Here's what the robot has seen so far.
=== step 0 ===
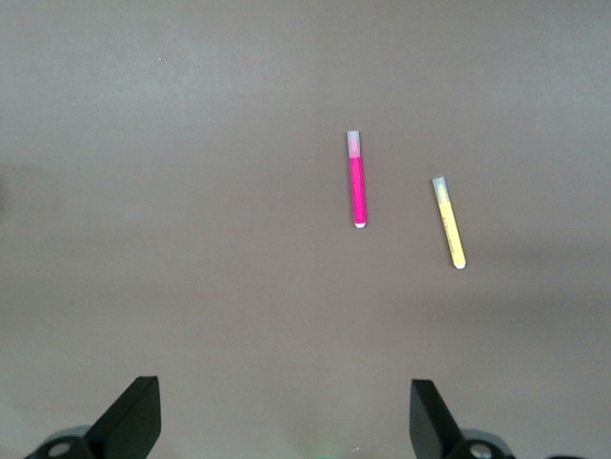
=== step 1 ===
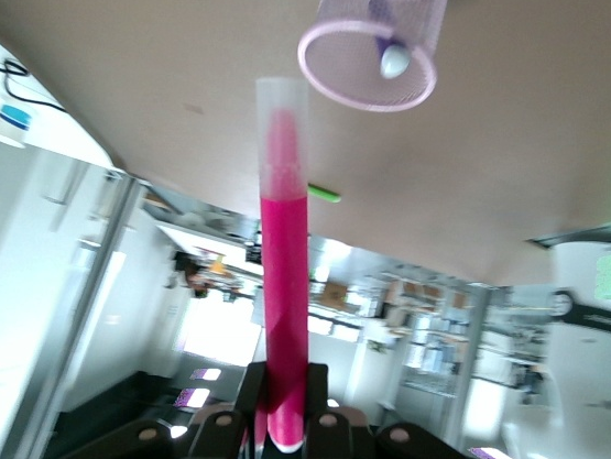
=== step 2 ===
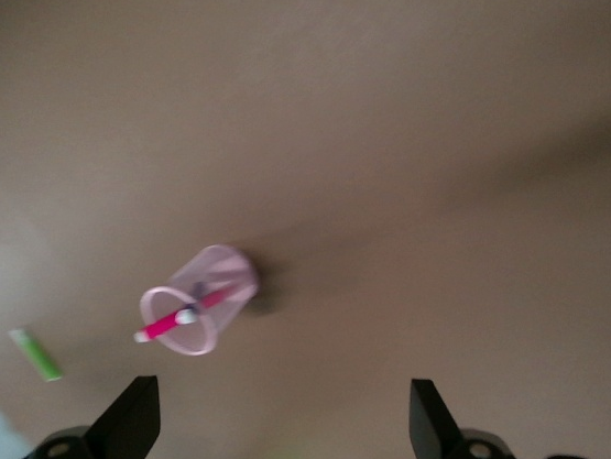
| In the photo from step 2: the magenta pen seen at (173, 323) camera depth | 0.472 m. |
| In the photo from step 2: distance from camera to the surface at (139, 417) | 0.133 m. |
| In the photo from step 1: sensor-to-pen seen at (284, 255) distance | 0.138 m. |
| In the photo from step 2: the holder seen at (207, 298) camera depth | 0.460 m. |
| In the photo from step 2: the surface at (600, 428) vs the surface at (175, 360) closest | The surface at (600, 428). |
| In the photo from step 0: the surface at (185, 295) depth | 0.657 m. |
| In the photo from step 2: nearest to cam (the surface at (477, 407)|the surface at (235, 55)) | The surface at (235, 55). |
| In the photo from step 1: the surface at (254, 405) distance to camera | 0.130 m. |
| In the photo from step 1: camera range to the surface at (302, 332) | 0.145 m. |
